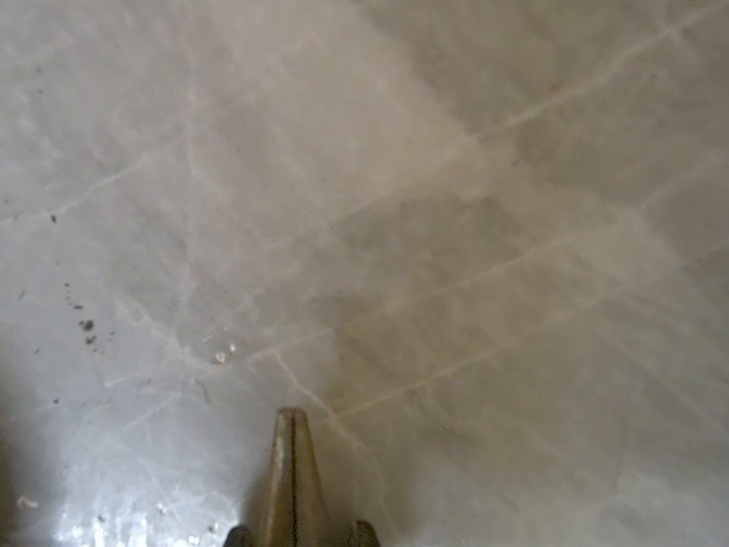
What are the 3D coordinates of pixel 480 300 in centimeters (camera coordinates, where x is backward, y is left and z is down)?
(-9.0, -2.0, 0.5)

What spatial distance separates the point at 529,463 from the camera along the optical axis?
0.095m

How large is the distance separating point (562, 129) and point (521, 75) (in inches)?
0.43

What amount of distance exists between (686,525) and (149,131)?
0.120m

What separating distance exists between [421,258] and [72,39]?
7.1 centimetres

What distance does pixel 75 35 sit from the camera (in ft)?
0.251

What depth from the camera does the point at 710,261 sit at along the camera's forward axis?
92 millimetres

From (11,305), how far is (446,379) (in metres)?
0.083

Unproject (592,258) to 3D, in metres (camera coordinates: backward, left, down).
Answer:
(-0.090, -0.038, -0.002)

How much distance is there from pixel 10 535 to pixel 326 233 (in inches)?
3.46

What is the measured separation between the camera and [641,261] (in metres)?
0.091

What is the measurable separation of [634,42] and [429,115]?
0.033 metres

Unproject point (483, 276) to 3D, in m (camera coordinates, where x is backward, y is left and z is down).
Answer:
(-0.089, -0.020, 0.001)

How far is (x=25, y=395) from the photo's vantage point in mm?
84

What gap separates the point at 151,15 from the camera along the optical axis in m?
0.077

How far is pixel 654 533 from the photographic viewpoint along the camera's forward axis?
0.100 m

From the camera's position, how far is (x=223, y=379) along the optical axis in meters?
0.088

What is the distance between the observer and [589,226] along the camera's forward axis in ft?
0.294
